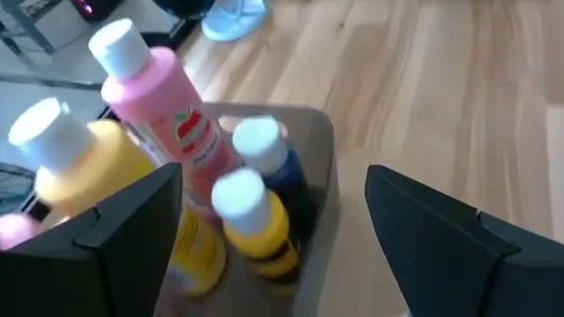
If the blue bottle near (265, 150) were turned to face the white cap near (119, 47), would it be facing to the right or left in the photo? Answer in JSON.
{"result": "left"}
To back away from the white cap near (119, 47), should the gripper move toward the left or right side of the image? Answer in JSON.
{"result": "right"}
